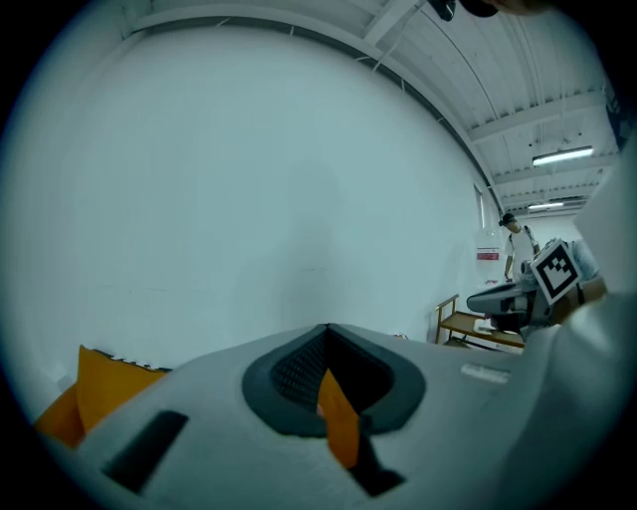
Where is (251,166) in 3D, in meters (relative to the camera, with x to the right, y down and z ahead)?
(-0.239, -0.284, 0.440)

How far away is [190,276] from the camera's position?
36.1 cm

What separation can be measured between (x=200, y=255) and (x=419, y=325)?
1.162 metres

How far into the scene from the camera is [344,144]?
0.594m

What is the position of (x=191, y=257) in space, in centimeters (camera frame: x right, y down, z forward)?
(-39.1, 2.0, 36.5)

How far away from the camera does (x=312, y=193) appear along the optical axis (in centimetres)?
52.8

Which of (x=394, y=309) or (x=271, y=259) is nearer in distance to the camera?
(x=271, y=259)

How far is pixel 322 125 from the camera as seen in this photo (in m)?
0.552

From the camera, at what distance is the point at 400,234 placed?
2.352 feet

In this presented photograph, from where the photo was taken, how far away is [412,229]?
2.500ft

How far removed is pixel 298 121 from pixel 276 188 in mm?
339

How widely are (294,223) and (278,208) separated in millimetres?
73

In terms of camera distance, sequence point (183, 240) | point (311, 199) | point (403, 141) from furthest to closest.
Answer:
point (403, 141), point (311, 199), point (183, 240)

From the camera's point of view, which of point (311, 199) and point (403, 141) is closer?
point (311, 199)

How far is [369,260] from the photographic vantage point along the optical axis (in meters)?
0.628

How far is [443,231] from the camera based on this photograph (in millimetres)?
928

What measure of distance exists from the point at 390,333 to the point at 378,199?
26.64 inches
